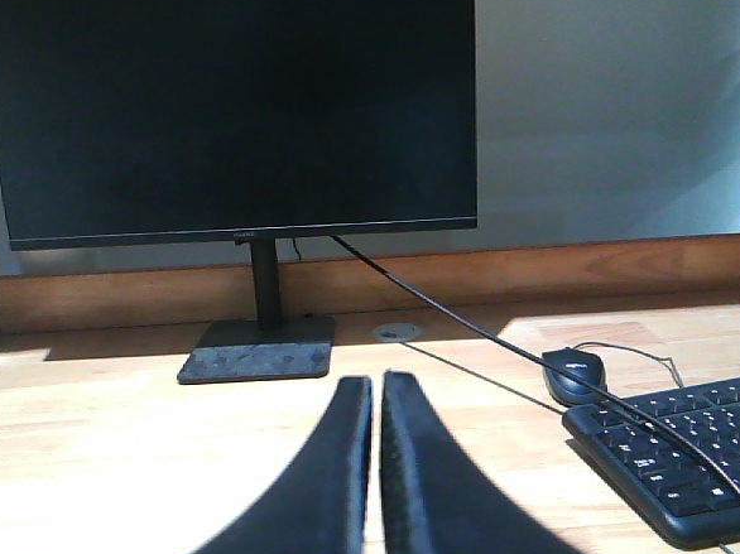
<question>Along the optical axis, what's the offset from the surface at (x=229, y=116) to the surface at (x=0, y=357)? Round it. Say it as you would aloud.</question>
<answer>Thirteen centimetres.</answer>
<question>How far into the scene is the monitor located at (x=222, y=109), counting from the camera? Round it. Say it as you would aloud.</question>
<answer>Sixty-seven centimetres.</answer>
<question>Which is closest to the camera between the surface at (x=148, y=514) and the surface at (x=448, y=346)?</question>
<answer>The surface at (x=148, y=514).</answer>
